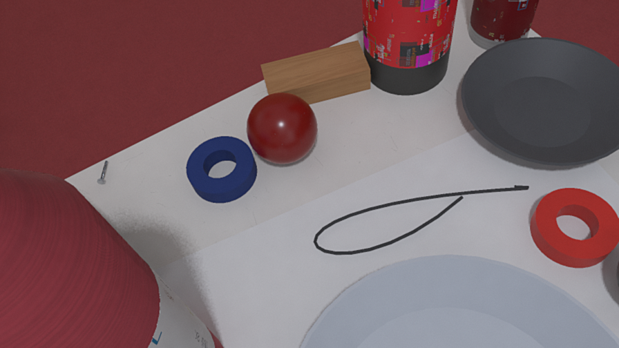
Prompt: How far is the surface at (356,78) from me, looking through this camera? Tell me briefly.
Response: 532 millimetres.

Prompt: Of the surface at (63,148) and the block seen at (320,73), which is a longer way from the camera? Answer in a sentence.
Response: It would be the surface at (63,148).

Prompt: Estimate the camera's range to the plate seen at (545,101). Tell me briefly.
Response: Maybe 510 millimetres.

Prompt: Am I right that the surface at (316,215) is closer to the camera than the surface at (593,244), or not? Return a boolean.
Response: false

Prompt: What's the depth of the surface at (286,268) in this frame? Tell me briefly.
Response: Close to 451 millimetres.

